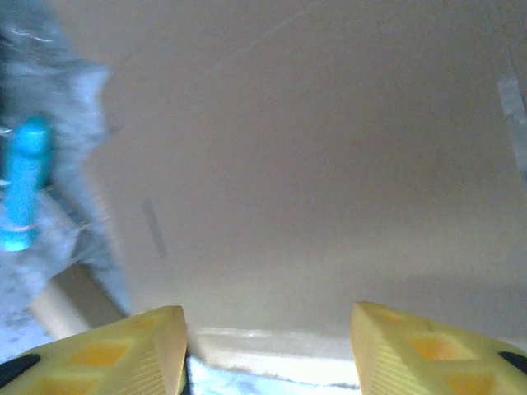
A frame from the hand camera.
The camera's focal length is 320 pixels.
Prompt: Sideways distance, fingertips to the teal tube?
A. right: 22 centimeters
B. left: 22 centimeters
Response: B.

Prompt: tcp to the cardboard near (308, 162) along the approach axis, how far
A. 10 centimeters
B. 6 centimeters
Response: A.

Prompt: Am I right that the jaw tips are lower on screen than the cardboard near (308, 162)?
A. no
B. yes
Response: B.

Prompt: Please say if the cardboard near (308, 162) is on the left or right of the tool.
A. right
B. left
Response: A.

